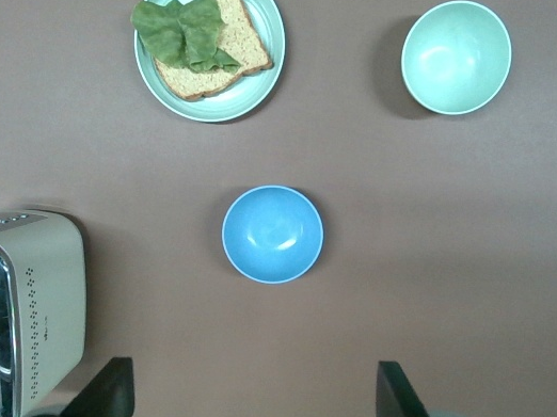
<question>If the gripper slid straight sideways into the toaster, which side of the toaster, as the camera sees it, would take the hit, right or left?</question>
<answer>Right</answer>
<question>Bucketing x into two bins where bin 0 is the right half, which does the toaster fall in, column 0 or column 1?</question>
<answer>Column 1</answer>
